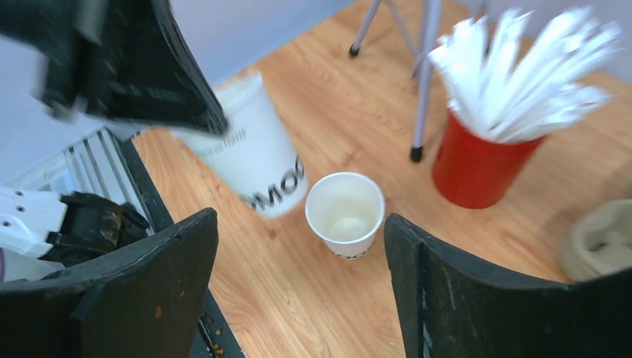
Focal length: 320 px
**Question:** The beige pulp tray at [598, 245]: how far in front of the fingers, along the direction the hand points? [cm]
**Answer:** I'd say 8.9 cm.

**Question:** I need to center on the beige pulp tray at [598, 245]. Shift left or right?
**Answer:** I'd say right.

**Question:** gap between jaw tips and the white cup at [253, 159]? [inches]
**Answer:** I'd put it at 4.6 in.

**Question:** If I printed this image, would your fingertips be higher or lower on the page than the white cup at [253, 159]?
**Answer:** The fingertips are lower in the image.

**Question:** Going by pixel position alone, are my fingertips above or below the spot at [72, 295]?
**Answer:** In the frame, the fingertips are above the spot at [72, 295].

